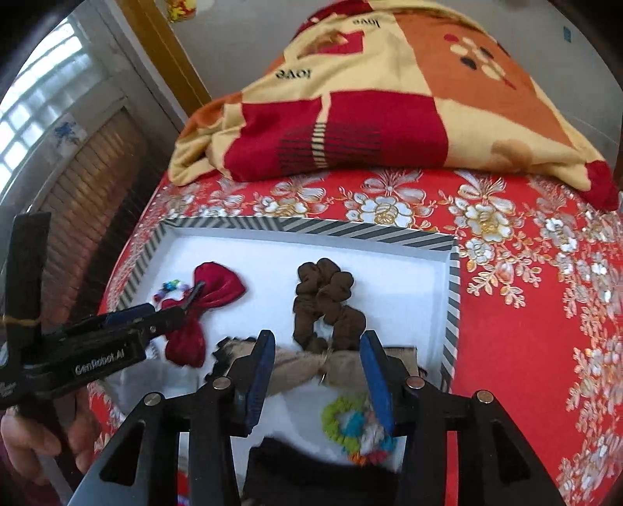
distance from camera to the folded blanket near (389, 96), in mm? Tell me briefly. It's about 214 millimeters away.
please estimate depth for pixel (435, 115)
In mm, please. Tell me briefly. About 196 millimeters.
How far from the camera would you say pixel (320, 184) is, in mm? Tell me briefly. About 261 millimeters from the camera.
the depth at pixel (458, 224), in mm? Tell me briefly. Approximately 195 millimeters.
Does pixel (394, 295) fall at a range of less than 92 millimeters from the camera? No.
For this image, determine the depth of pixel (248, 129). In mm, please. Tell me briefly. Roughly 284 millimeters from the viewpoint.
